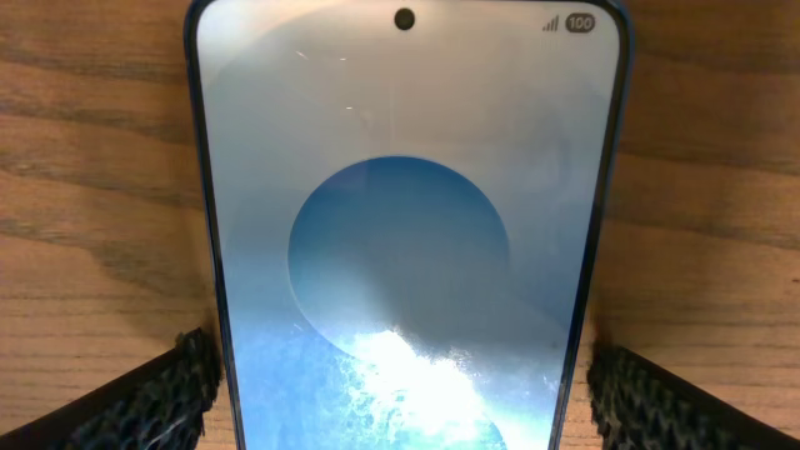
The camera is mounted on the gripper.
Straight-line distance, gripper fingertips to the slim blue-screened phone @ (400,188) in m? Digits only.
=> 0.045
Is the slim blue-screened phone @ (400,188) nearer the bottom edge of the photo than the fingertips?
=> no
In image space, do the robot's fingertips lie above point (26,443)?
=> yes
